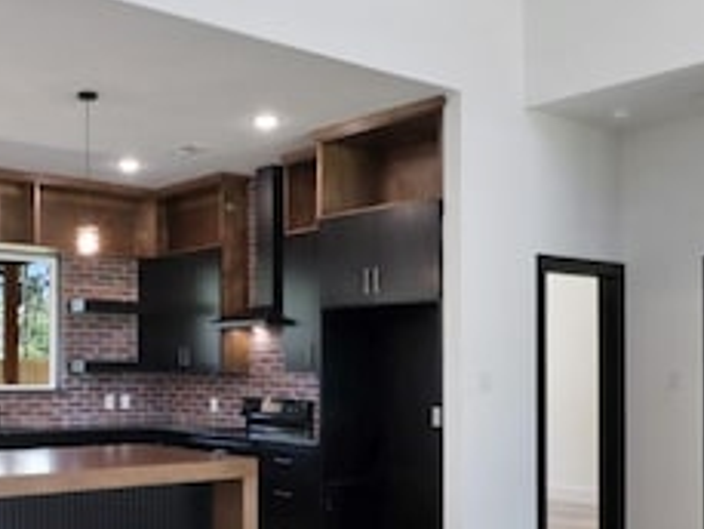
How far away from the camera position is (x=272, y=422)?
6.76m

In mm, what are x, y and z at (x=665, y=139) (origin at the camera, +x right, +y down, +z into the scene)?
(1870, -741, 6499)

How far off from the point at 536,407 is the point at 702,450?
1104mm

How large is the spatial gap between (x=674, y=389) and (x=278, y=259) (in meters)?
2.67

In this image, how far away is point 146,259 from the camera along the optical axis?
763cm

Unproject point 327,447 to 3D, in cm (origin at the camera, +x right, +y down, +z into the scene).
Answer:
(-18, 119, 604)

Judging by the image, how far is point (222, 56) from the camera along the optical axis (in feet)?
14.6

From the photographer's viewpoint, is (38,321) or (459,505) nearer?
(459,505)

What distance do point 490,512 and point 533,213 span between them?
1.79 metres

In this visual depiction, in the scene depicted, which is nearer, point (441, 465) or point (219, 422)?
point (441, 465)

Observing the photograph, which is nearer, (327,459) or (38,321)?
(327,459)

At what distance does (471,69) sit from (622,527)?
3.16 metres

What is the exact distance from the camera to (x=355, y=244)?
6038 millimetres

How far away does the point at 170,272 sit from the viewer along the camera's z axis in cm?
747

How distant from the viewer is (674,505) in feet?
20.6

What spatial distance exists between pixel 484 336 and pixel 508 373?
0.31 m

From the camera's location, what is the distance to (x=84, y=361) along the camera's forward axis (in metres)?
7.16

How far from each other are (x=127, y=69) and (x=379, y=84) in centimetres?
135

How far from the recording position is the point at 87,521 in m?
4.45

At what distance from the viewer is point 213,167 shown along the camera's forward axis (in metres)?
7.00

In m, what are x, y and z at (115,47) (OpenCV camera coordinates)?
(-1.10, -0.99, 4.24)
